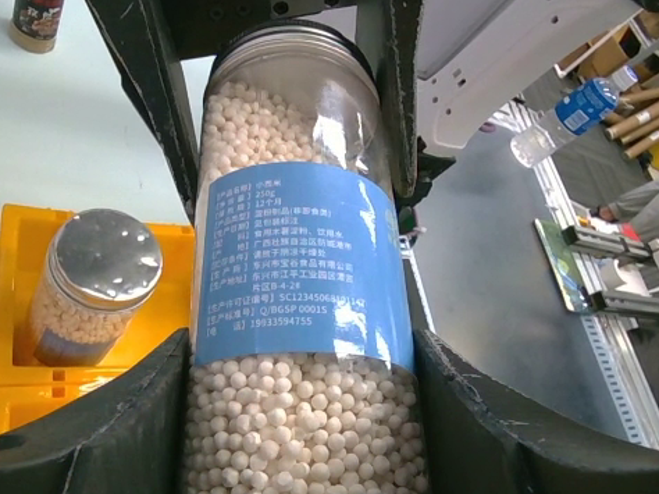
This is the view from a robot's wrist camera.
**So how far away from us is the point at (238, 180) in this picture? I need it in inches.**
5.4 in.

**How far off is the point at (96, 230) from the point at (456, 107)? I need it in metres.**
0.328 m.

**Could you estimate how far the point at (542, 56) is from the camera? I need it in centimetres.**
44.1 cm.

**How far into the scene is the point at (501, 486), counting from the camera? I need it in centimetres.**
7.4 cm.

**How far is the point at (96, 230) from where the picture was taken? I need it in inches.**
11.3 in.

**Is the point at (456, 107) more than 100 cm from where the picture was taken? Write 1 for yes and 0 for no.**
0

